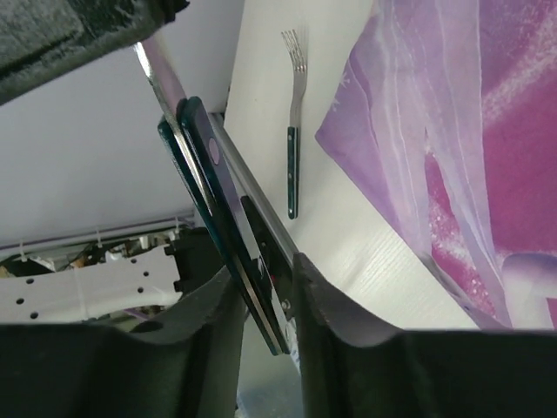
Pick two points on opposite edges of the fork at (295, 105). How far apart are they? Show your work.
Physical span ≈ 17.3 cm
Opposite edges: (293, 29), (299, 184)
Span in pixels = √((299 - 293)² + (184 - 29)²) = 155 px
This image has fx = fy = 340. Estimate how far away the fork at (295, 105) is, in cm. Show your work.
Distance from the camera = focal length × physical span / span in pixels = 340 × 17.3 / 155 = 37.9 cm
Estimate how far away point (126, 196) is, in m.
0.722
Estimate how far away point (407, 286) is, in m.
0.294
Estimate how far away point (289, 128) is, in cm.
39.9
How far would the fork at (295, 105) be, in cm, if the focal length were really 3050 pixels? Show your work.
Distance from the camera = focal length × physical span / span in pixels = 3050 × 17.3 / 155 = 340.4 cm
